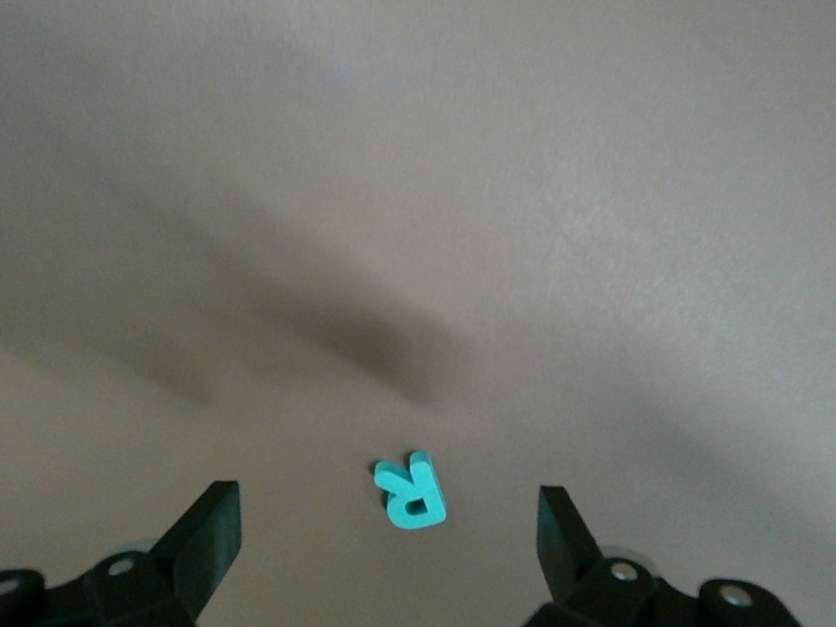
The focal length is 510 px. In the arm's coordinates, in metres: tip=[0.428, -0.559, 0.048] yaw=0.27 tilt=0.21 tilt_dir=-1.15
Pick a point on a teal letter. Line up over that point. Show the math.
Teal letter: pixel (416, 506)
Going straight down, the gripper lands at: (393, 425)
Offset right in the picture ≈ 0.009 m
Offset up in the picture ≈ -0.040 m
Picture right, in the arm's axes = (cos(yaw), sin(yaw)) = (cos(0.27), sin(0.27)) = (0.964, 0.267)
Picture up, in the arm's axes = (-sin(yaw), cos(yaw)) = (-0.267, 0.964)
Move = offset right × picture right + offset up × picture up = 0.009 × (0.964, 0.267) + (-0.040) × (-0.267, 0.964) = (0.019, -0.036) m
New position = tip + move = (0.428, -0.559) + (0.019, -0.036) = (0.447, -0.595) m
Length of the move = √(0.019² + (-0.036)²) = 0.041 m
Lined up before moving (within 0.02 m)? 0.041 ≥ 0.02, so no
